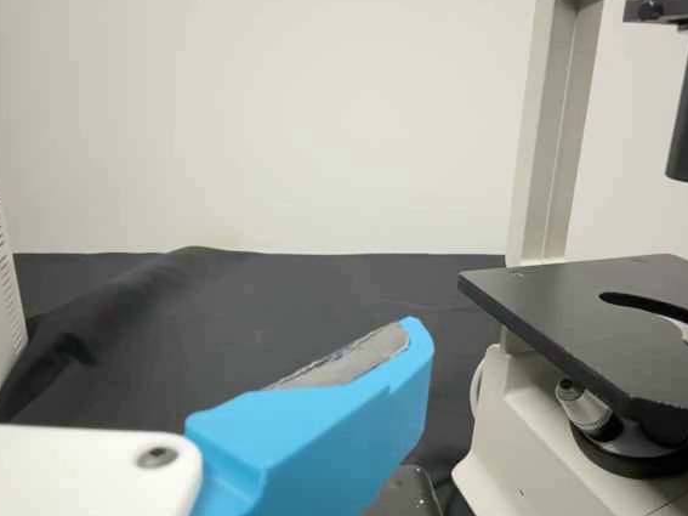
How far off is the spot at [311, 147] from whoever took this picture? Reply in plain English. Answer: That's 37.9 inches.
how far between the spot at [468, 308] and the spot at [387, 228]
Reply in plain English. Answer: It's about 10.4 inches.
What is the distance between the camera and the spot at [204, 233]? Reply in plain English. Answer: Approximately 39.9 inches.
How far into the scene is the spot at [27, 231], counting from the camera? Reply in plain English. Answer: It's roughly 40.2 inches from the lens.
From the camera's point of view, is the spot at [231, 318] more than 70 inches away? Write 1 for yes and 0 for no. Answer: 0
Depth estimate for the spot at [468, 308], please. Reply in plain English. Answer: That's 31.5 inches.
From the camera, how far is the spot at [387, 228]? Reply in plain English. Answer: I'd estimate 39.4 inches.
